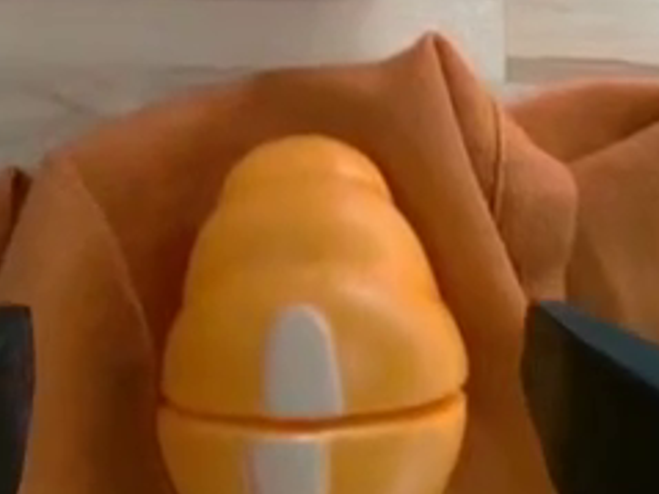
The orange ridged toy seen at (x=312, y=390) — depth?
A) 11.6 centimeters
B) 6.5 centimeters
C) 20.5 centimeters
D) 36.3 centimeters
A
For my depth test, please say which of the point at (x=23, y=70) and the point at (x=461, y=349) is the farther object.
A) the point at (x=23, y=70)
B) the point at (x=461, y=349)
A
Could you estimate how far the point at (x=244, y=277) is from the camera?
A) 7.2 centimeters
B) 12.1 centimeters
B
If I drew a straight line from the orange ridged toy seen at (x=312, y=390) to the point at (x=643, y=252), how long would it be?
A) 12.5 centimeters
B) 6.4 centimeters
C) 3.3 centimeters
B
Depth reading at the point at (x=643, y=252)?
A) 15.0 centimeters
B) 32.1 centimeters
A
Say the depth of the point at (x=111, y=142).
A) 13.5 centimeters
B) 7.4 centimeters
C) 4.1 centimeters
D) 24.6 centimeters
A
